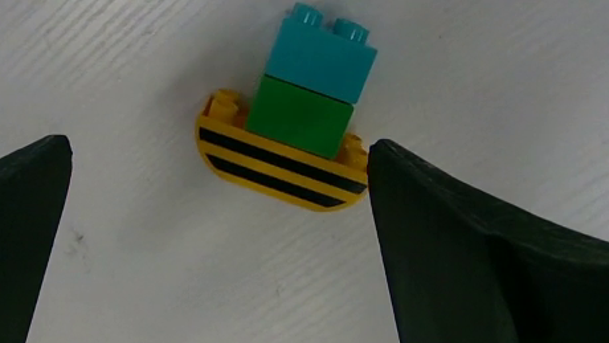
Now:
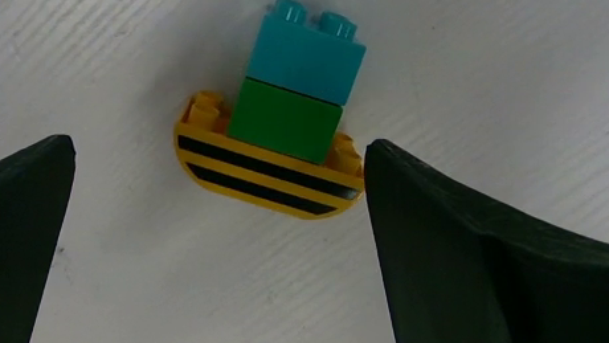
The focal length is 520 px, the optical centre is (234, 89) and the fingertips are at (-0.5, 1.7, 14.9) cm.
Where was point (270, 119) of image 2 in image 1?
[286, 115]
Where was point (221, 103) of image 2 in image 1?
[239, 100]
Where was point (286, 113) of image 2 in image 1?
[301, 109]
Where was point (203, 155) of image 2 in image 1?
[222, 147]
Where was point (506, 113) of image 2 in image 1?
[509, 118]
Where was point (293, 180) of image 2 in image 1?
[306, 174]
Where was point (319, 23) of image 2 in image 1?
[334, 28]
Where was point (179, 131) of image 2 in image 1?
[200, 124]
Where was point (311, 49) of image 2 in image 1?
[326, 51]
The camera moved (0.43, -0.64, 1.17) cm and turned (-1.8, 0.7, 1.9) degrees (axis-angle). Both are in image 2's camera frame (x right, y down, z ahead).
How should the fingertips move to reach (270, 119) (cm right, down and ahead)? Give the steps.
Same point in image 1: (286, 115)
Lens distortion: small
With the camera's turn undone = (286, 115) rotated by (1.8, -0.7, -1.9) degrees = (280, 97)
Shift in y = 97 − 119 = -22 px
Pixels from centre = 97 − 89 = 8 px
Depth = (focal length × move down − pixels from centre × move ahead) ÷ shift = (520 × (-0.64) − 8 × 1.17) ÷ (-22) = (-332.8 − 9.36) ÷ (-22) = -342.16 ÷ (-22) = 15.6 cm
Right of the camera = (x − centre x) × depth ÷ focal length = (270 − 234) × 15.6 ÷ 520 = 1.1 cm
Down from the camera = (y − centre y) × depth ÷ focal length = (119 − 89) × 15.6 ÷ 520 = 0.9 cm
Offset = (right, down, depth) − fingertips = (1.1, 0.9, 15.6) − (-0.5, 1.7, 14.9) = (1.6, -0.8, 0.7) cm
Between the fingers? maybe
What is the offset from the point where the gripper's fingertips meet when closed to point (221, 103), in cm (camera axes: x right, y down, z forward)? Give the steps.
Same point in image 1: (239, 100)
Lens distortion: small
With the camera's turn undone = (239, 100) rotated by (1.8, -0.7, -1.9) degrees = (233, 84)
Shift in y = 84 − 103 = -19 px
Pixels from centre = 84 − 89 = -5 px
Depth = (focal length × move down − pixels from centre × move ahead) ÷ shift = (520 × (-0.64) − (-5) × 1.17) ÷ (-19) = (-332.8 − (-5.85)) ÷ (-19) = -326.95 ÷ (-19) = 17.2 cm
Right of the camera = (x − centre x) × depth ÷ focal length = (221 − 234) × 17.2 ÷ 520 = -0.4 cm
Down from the camera = (y − centre y) × depth ÷ focal length = (103 − 89) × 17.2 ÷ 520 = 0.5 cm
Offset = (right, down, depth) − fingertips = (-0.4, 0.5, 17.2) − (-0.5, 1.7, 14.9) = (0.1, -1.2, 2.3) cm
Between the fingers? no
